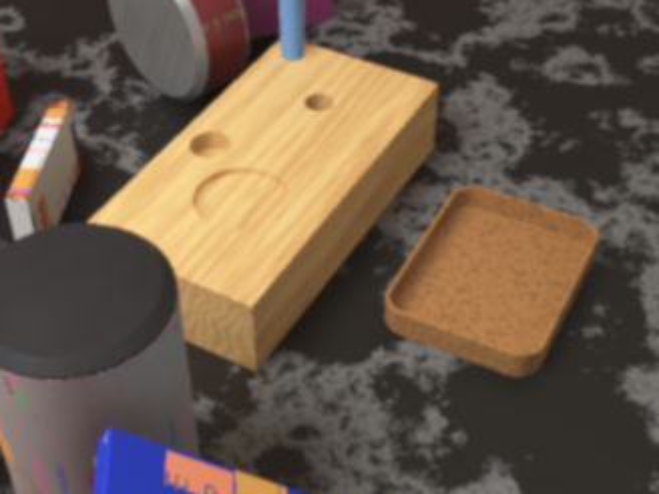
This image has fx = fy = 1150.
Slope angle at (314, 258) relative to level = 90°
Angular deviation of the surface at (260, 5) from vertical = 0°
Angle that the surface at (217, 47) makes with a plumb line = 5°
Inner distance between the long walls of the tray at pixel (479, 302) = 6.8 cm
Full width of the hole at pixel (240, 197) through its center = 4.2 cm
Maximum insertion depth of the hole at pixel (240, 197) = 0.4 cm
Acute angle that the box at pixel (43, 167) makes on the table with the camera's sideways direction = 84°
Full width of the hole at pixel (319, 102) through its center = 1.4 cm
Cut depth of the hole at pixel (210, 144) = 1.0 cm
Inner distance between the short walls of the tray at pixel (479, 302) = 9.0 cm
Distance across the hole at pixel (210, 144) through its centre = 2.0 cm
